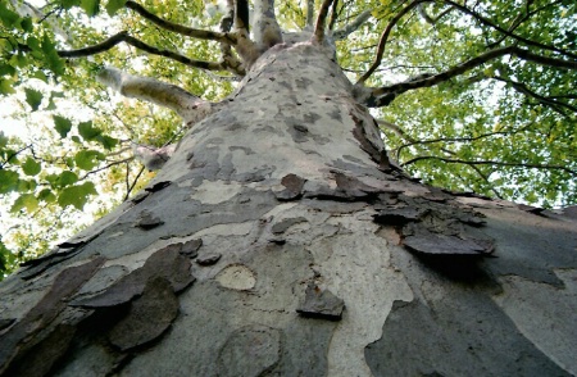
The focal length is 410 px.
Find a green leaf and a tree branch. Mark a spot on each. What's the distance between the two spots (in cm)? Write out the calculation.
Green leaf: at (76, 195), depth ≈ 153.9 cm
Tree branch: at (139, 46), depth ≈ 356.8 cm
Offset across the image ≈ 137.0 cm
Depth offset = 356.8 - 153.9 = 202.9 cm
Distance = √(offset across the image² + depth offset²) = √(137.0² + 202.9²) = 244.8 cm
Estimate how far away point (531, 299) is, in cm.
85.3
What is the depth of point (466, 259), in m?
0.932
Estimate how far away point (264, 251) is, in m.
1.009
